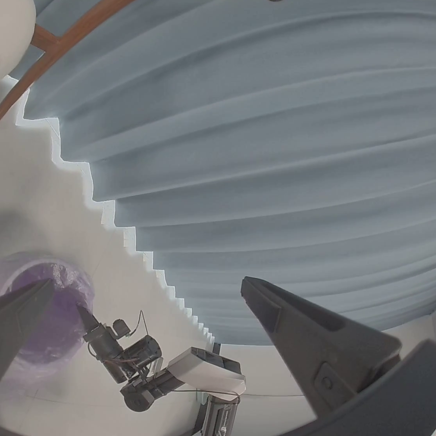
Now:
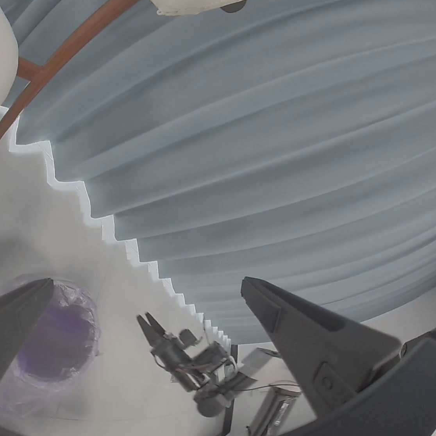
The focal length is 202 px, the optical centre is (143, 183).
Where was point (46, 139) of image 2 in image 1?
[55, 116]
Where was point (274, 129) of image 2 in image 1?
[291, 134]
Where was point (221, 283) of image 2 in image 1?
[214, 281]
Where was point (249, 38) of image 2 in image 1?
[278, 35]
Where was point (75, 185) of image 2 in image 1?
[80, 166]
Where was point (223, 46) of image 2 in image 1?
[250, 40]
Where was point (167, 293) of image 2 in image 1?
[159, 285]
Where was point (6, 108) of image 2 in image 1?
[15, 79]
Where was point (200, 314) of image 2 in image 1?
[189, 309]
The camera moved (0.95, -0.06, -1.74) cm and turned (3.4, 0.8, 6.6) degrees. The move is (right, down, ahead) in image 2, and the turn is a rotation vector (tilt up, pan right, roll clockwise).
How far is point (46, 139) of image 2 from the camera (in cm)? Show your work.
Same point in image 1: (55, 116)
Lens distortion: too large to triangulate
Depth ≈ 63.0 cm
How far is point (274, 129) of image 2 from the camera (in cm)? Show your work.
Same point in image 1: (291, 134)
Lens distortion: too large to triangulate
Depth ≈ 46.4 cm
